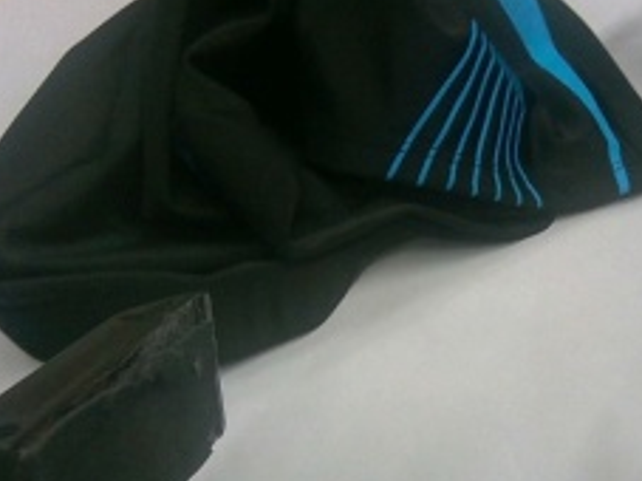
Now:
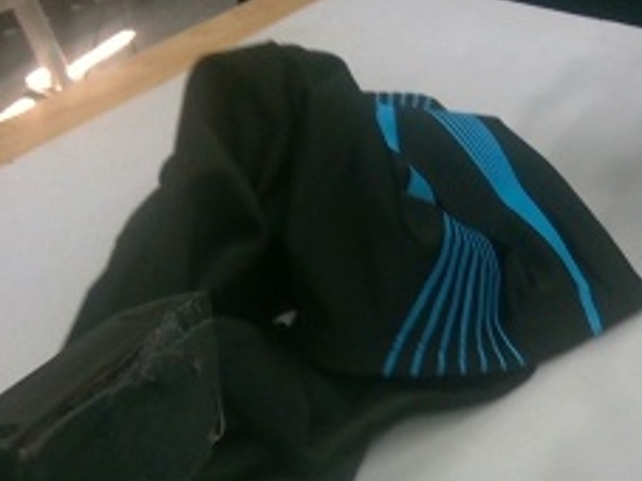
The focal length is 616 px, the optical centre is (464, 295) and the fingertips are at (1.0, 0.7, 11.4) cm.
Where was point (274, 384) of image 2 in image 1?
[263, 158]
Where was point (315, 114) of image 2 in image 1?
out of view
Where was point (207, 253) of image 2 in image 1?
[206, 17]
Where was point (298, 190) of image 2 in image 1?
out of view
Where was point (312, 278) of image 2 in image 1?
[319, 54]
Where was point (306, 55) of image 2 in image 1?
out of view
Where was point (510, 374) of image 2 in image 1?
[525, 216]
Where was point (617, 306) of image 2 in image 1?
out of view
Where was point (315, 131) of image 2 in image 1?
out of view
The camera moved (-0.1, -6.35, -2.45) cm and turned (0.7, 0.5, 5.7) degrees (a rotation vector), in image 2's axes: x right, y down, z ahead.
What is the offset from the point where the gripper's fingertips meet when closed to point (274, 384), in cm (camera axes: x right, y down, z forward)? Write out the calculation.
Same point in image 1: (263, 158)
Lens distortion: small
Corrected for the turn = (263, 158) rotated by (-0.7, -0.5, -5.7) degrees = (245, 186)
Parallax in y = 186 - 384 = -198 px
Pixels from centre = 186 - 295 = -109 px
Depth = (focal length * move down - pixels from centre * move ahead) / parallax = (616 * (-6.35) - (-109) * (-2.45)) / (-198) = (-3911.6 - 267.05) / (-198) = -4178.65 / (-198) = 21.1 cm
Right of the camera = (x - centre x) * depth / focal length = (274 - 464) * 21.1 / 616 = -6.5 cm
Down from the camera = (y - centre y) * depth / focal length = (384 - 295) * 21.1 / 616 = 3.0 cm
From the fingertips = (right, down, depth) - fingertips = (-6.5, 3.0, 21.1) - (1.0, 0.7, 11.4) = (-7.5, 2.3, 9.7) cm
If I closed now, would that point be between the fingertips? no
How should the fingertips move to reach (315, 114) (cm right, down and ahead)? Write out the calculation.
Same point in image 1: out of view, so can't triangulate
Depth ~ 23.0 cm
Right of the camera = (x - centre x) * depth / focal length = (315 - 464) * 23.0 / 616 = -5.6 cm
Down from the camera = (y - centre y) * depth / focal length = (114 - 295) * 23.0 / 616 = -6.8 cm
From the fingertips = (right, down, depth) - fingertips = (-5.6, -6.8, 23.0) - (1.0, 0.7, 11.4) = (-6.6, -7.5, 11.6) cm
If I closed now, would that point be between the fingertips? no
